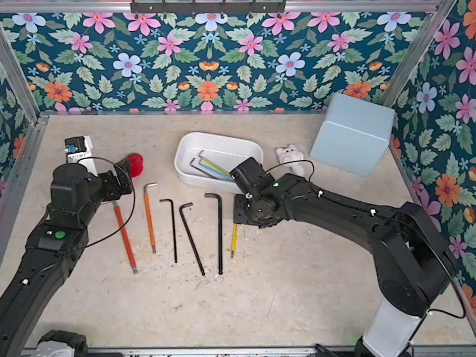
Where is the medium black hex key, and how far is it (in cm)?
(190, 235), 95.2 cm
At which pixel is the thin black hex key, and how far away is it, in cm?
(160, 200), 101.7 cm
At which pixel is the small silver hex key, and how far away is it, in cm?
(191, 163), 109.6 cm
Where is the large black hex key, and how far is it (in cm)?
(221, 255), 91.2 cm
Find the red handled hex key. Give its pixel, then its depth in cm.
(135, 269), 89.2 cm
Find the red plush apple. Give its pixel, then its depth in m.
(135, 159), 1.096 m
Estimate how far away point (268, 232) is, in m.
0.953
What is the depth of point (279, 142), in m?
1.150
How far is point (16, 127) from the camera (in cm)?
118.1
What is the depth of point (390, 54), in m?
1.093
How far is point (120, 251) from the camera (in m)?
0.928
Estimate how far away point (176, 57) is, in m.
1.099
